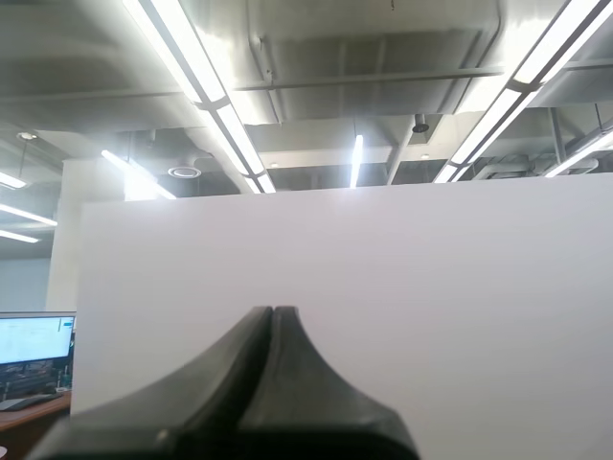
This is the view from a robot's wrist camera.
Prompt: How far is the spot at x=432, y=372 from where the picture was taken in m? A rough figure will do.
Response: 0.6m.

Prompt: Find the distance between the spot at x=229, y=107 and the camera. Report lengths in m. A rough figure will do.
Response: 2.2m.

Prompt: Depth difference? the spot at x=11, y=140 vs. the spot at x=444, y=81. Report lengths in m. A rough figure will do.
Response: 1.4m.

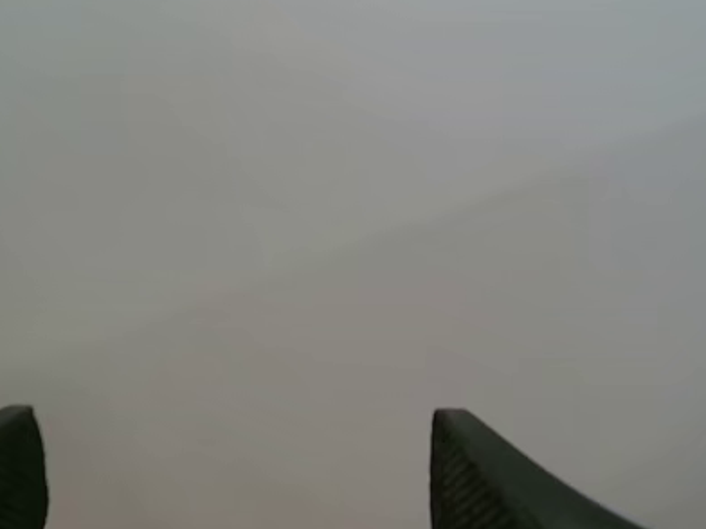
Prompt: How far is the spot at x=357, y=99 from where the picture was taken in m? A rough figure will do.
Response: 0.4m.

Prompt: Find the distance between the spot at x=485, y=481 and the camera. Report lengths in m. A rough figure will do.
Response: 0.1m.

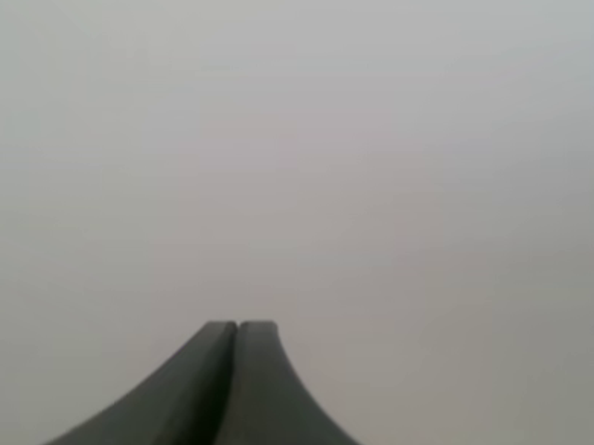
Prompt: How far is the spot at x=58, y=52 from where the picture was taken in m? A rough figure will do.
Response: 0.4m.

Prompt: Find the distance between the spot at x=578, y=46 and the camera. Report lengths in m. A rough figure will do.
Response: 0.4m.

